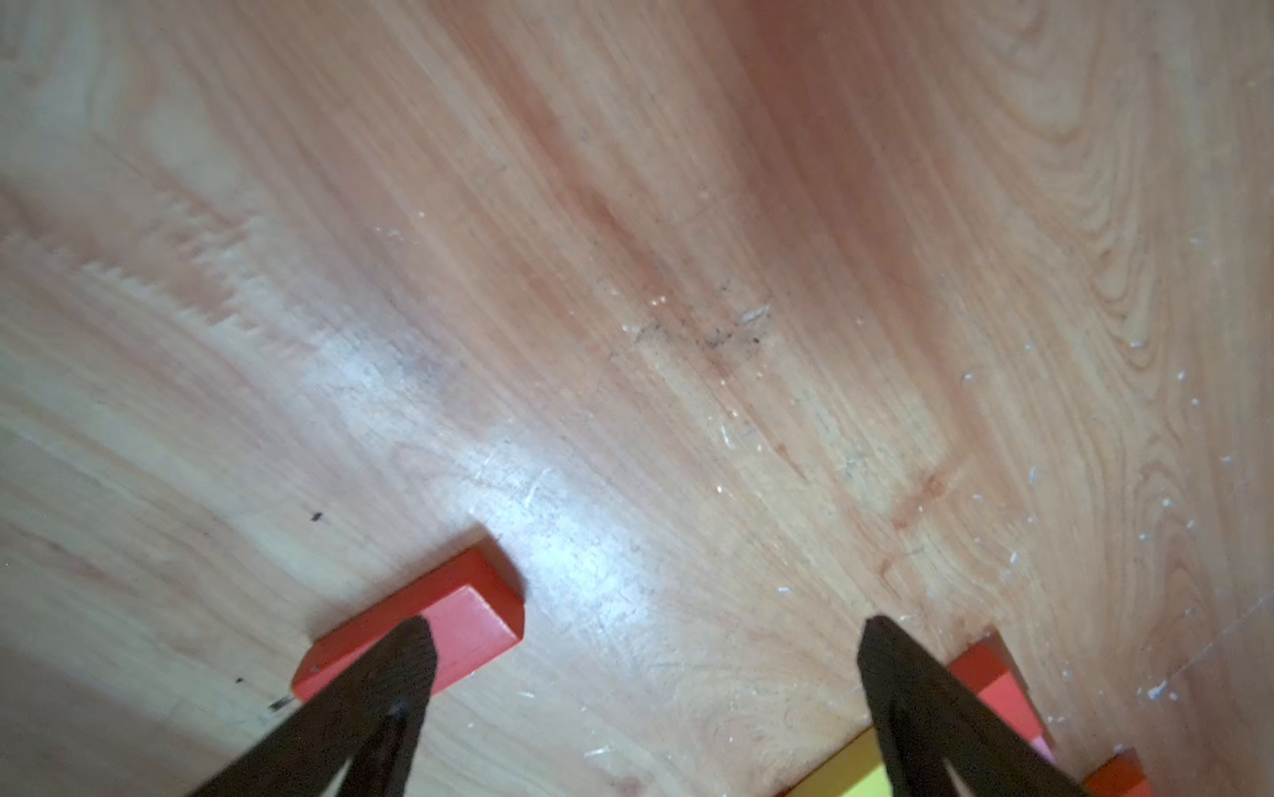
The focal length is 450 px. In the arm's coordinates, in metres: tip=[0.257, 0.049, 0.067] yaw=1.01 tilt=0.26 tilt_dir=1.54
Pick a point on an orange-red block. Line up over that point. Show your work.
Orange-red block: at (471, 607)
Where the gripper would land: (607, 498)
Gap right in the picture ≈ -0.043 m
Gap up in the picture ≈ -0.022 m
Picture right, in the arm's axes = (cos(yaw), sin(yaw)) = (cos(1.01), sin(1.01)) = (0.532, 0.847)
Picture up, in the arm's axes = (-sin(yaw), cos(yaw)) = (-0.847, 0.532)
Move = gap right × picture right + gap up × picture up = -0.043 × (0.532, 0.847) + (-0.022) × (-0.847, 0.532) = (-0.004, -0.048) m
Target = tip + move = (0.257, 0.049) + (-0.004, -0.048) = (0.253, 0.001) m
Distance to move = √((-0.004)² + (-0.048)²) = 0.048 m
Already lined up (within 0.02 m)? 0.048 ≥ 0.02, so no
